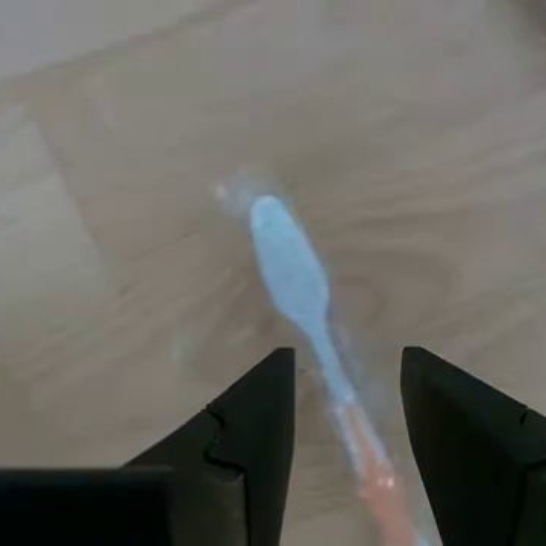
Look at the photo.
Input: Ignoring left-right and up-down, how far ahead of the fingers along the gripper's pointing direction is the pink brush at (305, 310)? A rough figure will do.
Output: 0.03 metres.
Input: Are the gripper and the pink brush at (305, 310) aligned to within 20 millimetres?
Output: Yes.
